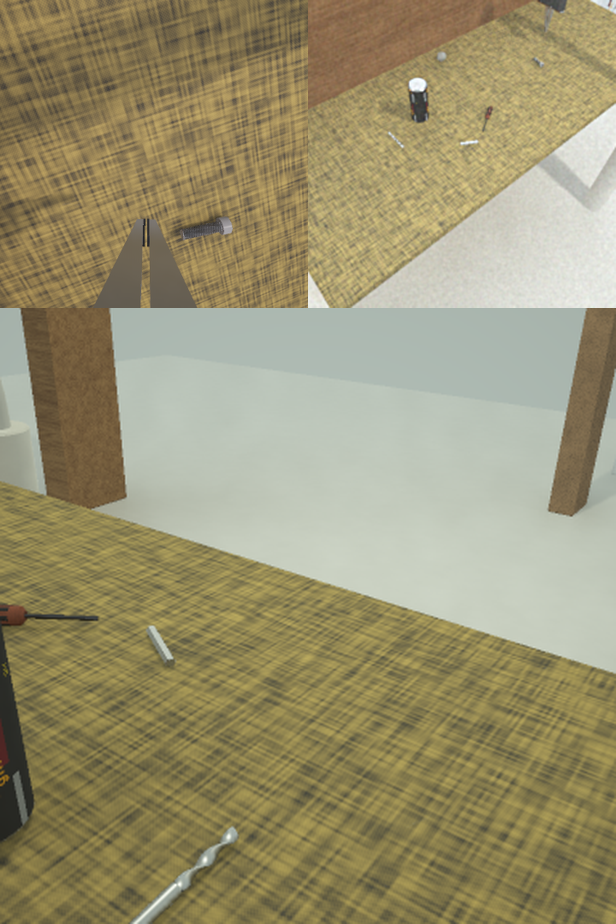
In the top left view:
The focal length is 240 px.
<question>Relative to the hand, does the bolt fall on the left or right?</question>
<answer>Right</answer>
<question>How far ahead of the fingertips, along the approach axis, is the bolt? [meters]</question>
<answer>0.077 m</answer>
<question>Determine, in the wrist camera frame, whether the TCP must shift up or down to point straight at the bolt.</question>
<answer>Down</answer>
